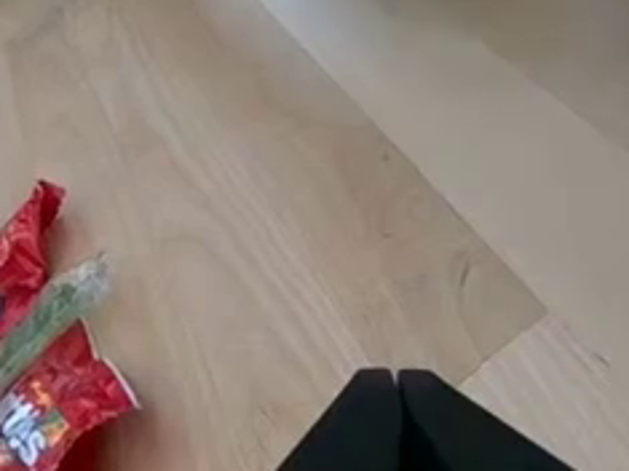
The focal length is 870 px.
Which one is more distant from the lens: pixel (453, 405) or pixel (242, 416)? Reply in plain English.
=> That would be pixel (242, 416).
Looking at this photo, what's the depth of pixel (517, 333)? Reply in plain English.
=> It's roughly 22.8 centimeters from the lens.
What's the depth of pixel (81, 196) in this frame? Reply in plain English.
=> 39.6 centimeters or so.
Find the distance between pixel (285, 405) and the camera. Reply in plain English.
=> The camera is 25.7 centimeters from pixel (285, 405).
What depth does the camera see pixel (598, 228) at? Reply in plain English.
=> About 23.5 centimeters.
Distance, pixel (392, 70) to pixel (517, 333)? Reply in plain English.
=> Roughly 13.4 centimeters.
